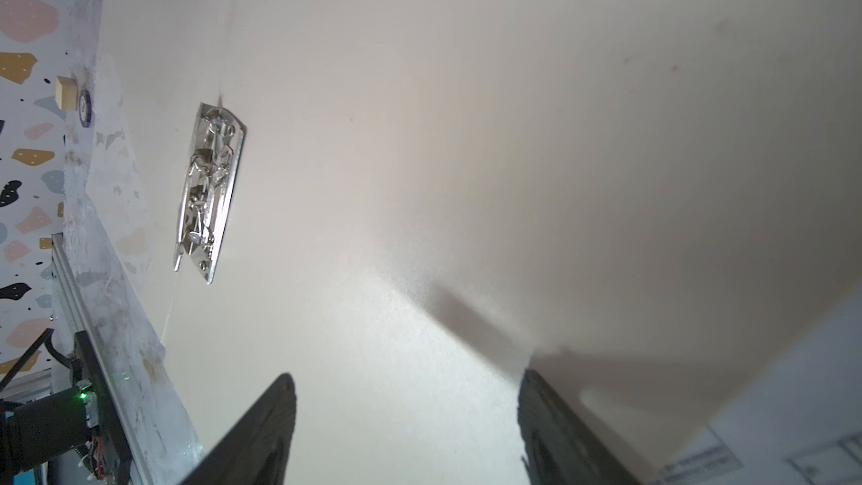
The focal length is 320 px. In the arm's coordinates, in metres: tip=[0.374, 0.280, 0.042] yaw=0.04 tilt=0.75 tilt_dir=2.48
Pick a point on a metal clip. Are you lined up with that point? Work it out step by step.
Metal clip: pixel (217, 129)
Spot straight below the gripper: (442, 359)
Error right in the picture ≈ -0.150 m
Error up in the picture ≈ 0.094 m
Picture right, in the arm's axes = (cos(yaw), sin(yaw)) = (cos(0.04), sin(0.04)) = (0.999, 0.040)
Picture up, in the arm's axes = (-sin(yaw), cos(yaw)) = (-0.040, 0.999)
Move = error right × picture right + error up × picture up = -0.150 × (0.999, 0.040) + 0.094 × (-0.040, 0.999) = (-0.154, 0.088) m
Goal = tip + move = (0.374, 0.280) + (-0.154, 0.088) = (0.220, 0.368) m
Distance to move = √((-0.154)² + 0.088²) = 0.177 m
Lined up (within 0.02 m)? 0.177 ≥ 0.02, so no
